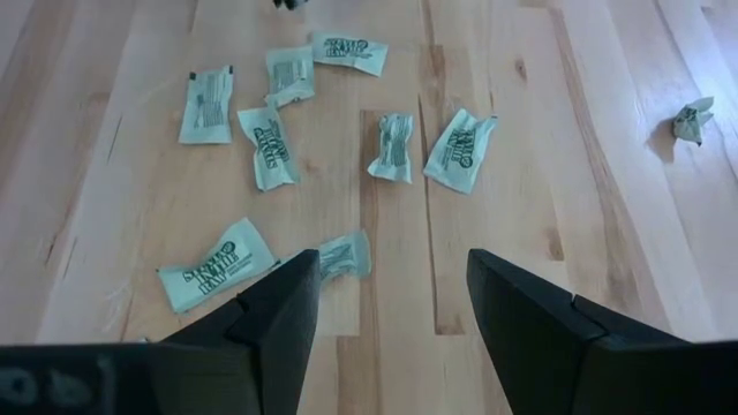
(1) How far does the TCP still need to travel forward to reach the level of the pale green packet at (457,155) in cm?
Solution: Around 15.4 cm.
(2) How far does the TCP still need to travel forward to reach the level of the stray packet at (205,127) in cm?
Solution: Around 16.1 cm.
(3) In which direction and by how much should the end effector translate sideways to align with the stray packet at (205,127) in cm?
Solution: Left: 12.1 cm.
